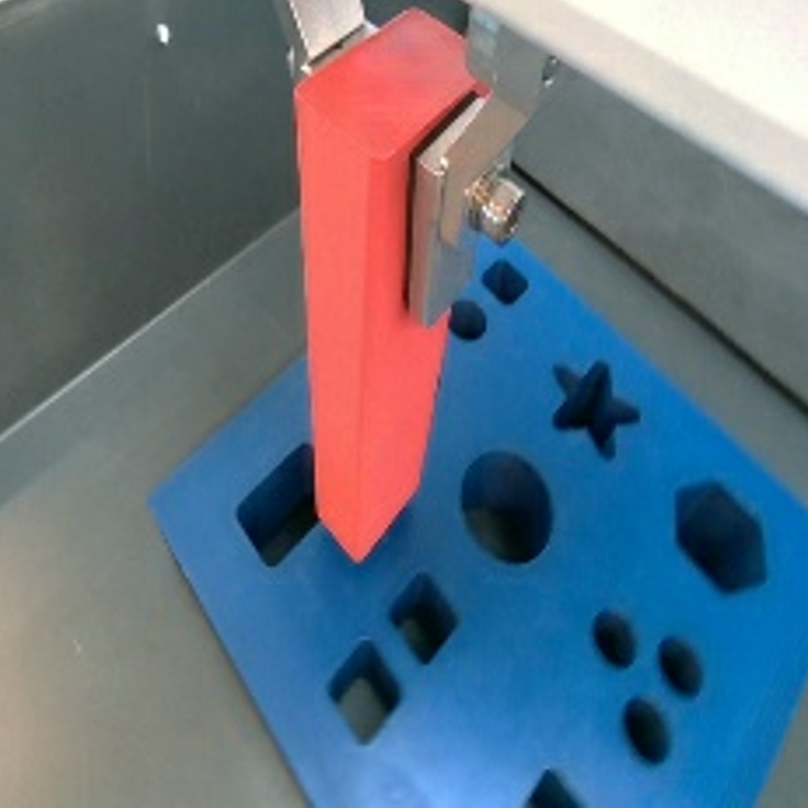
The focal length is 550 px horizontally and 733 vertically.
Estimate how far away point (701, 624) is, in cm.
22.7
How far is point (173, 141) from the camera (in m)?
0.33
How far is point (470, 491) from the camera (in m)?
0.28
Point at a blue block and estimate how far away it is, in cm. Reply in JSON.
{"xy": [589, 596], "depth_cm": 23.1}
